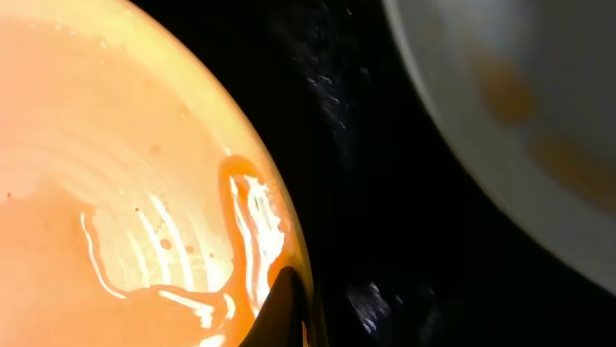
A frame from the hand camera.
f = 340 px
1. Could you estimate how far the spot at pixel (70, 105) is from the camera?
Roughly 0.101 meters from the viewpoint.
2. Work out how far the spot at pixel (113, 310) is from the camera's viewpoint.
It's about 0.114 meters away.
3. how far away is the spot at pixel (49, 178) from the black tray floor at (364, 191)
Roughly 0.100 meters in a straight line.
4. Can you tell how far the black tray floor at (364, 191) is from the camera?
The black tray floor at (364, 191) sits about 0.088 meters away.
